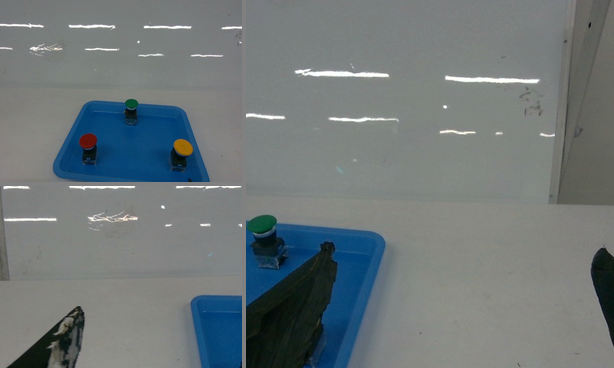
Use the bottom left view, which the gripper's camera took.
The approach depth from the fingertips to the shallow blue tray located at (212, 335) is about 23.3 cm.
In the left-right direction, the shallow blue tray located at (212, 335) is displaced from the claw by 11.3 cm right.
